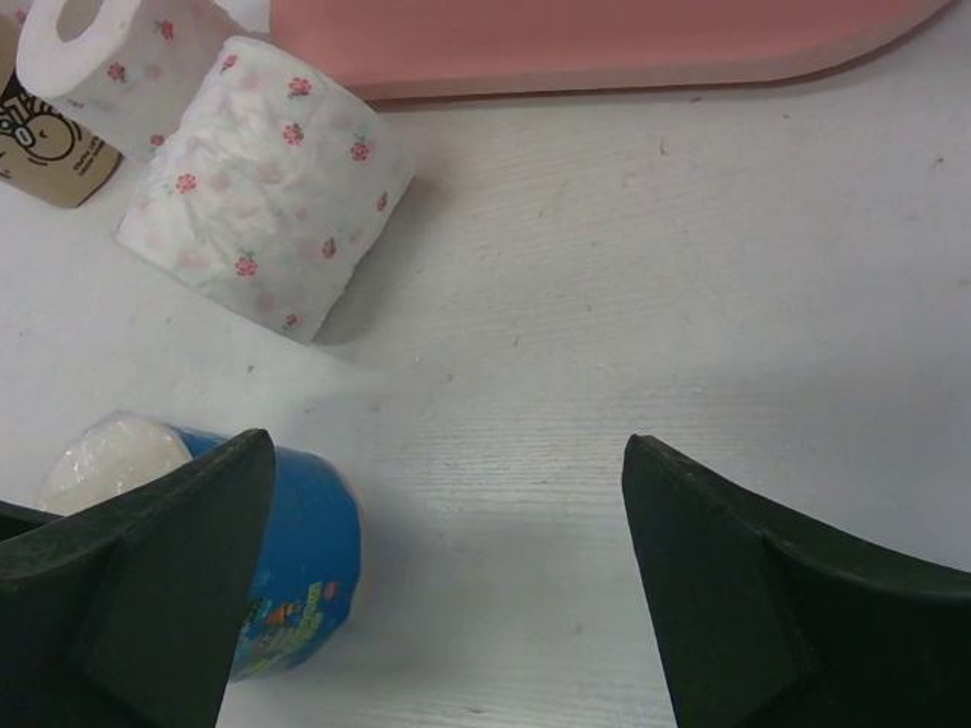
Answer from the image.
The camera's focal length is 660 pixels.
**Question:** With the camera turning rightward, would whatever is at the centre of the current view leave the shot earlier or later than the white roll @ (113,53)?
a: later
b: earlier
**Answer:** a

**Question:** Is the white roll @ (113,53) lost if only the right half of the frame is kept?
a: no
b: yes
**Answer:** b

